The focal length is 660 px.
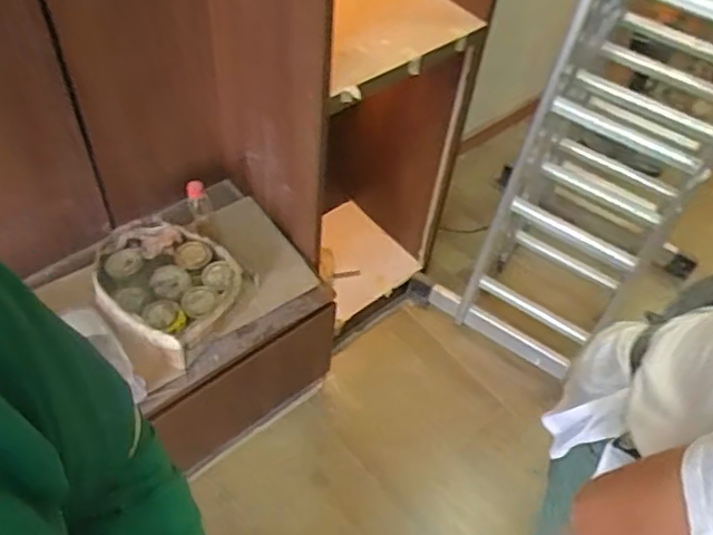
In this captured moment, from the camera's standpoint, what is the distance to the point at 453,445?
1.71 meters

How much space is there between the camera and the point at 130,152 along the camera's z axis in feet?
4.72

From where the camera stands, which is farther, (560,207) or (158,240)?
(560,207)

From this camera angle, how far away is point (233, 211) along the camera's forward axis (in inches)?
58.63

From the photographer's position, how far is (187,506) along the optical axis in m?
0.44

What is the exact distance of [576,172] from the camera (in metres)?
1.88

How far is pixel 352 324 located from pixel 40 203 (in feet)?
2.77

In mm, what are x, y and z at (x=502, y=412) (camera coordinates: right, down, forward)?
(388, 385, 1738)

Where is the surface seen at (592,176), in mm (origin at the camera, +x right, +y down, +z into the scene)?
(672, -259, 1874)

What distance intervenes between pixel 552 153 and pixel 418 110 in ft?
1.30

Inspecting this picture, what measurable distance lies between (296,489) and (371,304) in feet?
1.78

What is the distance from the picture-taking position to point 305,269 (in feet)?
4.79

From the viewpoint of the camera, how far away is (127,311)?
1222mm

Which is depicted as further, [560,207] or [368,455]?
[560,207]

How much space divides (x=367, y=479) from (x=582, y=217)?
101.1 centimetres

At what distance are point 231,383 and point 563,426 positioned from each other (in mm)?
751

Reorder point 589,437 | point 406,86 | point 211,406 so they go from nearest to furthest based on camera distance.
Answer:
1. point 589,437
2. point 211,406
3. point 406,86

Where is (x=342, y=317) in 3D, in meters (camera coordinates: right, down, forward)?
(-0.039, 0.138, 1.834)

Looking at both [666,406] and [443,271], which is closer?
[666,406]

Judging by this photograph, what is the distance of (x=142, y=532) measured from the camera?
16.30 inches

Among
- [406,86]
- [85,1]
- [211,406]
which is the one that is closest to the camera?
[85,1]

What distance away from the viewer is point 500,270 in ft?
6.70

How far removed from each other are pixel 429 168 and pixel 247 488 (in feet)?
3.07
